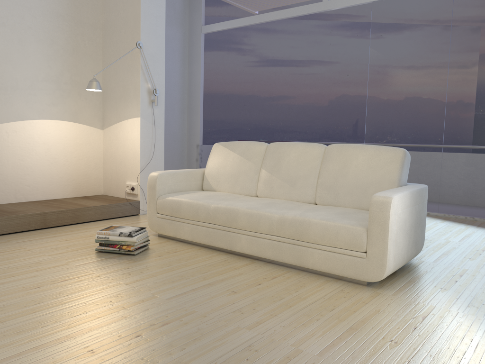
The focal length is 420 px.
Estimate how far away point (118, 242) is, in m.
3.20
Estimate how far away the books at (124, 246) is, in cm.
321.2
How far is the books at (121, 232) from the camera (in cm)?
321.2
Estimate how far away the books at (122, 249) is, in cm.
322.3
